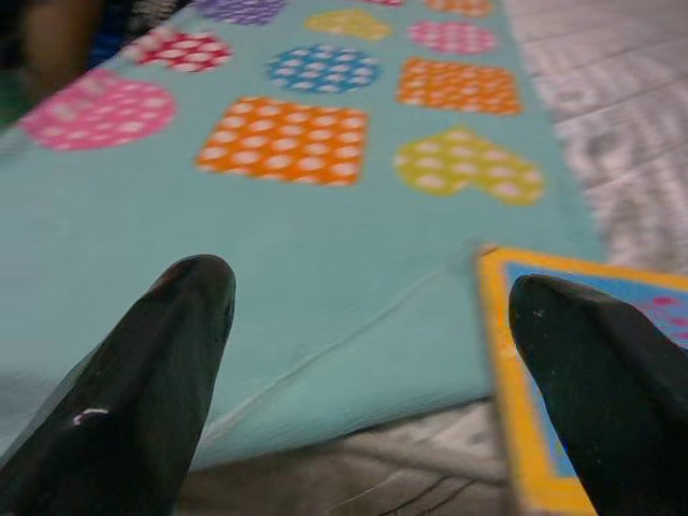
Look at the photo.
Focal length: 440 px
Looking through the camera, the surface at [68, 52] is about 861 millimetres away.
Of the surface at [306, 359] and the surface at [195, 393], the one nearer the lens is the surface at [195, 393].
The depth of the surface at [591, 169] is 402 millimetres.
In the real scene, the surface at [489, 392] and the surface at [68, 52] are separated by 1020 millimetres, point to point.
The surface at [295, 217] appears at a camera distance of 314 millimetres.
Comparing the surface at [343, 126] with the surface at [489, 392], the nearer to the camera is the surface at [489, 392].
